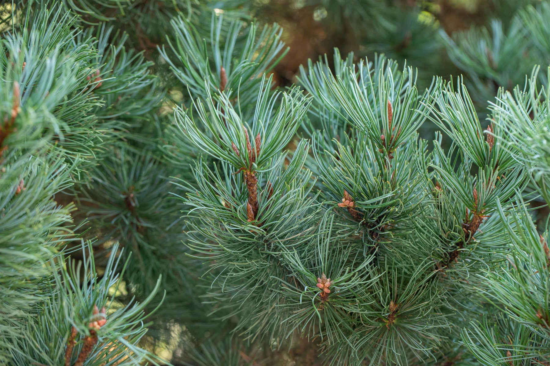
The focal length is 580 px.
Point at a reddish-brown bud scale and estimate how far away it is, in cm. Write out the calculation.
Location: (248, 145)
Endpoints: (243, 125), (251, 164)
Apparent span = sqrt((251 - 243)**2 + (164 - 125)**2) = 40 px
Real span ~ 2.6 cm
Depth = focal length * real span / apparent span = 580 * 2.6 / 40 = 37.7 cm
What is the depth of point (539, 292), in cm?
36.1
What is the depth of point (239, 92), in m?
0.501
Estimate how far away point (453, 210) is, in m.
0.408
